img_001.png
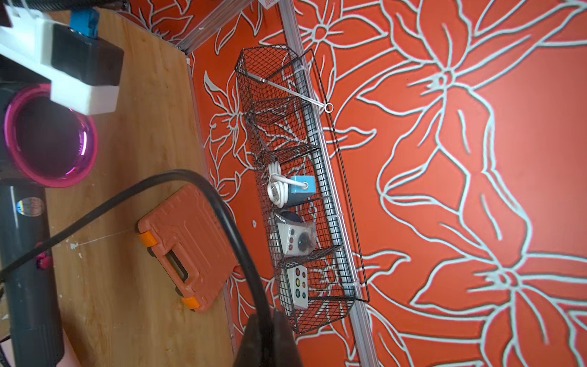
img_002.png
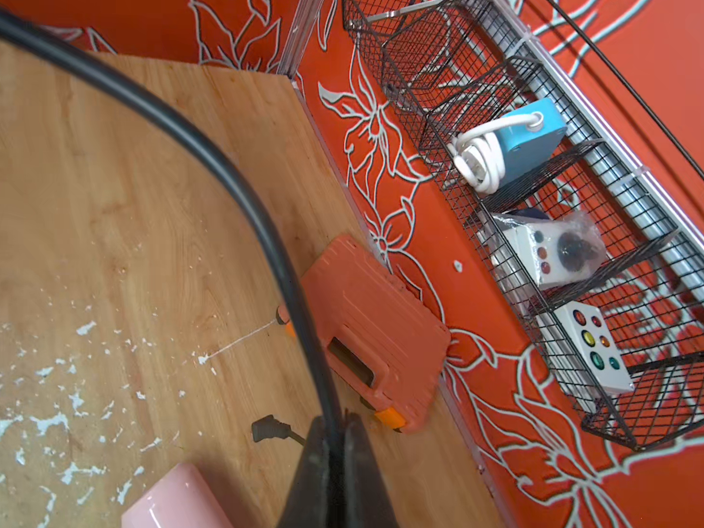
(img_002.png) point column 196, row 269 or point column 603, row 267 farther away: point column 196, row 269
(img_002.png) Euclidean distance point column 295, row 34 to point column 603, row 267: 761 mm
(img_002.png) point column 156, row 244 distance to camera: 463 mm
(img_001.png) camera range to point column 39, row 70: 154 mm
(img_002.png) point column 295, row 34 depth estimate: 747 mm
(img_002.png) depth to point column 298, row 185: 652 mm
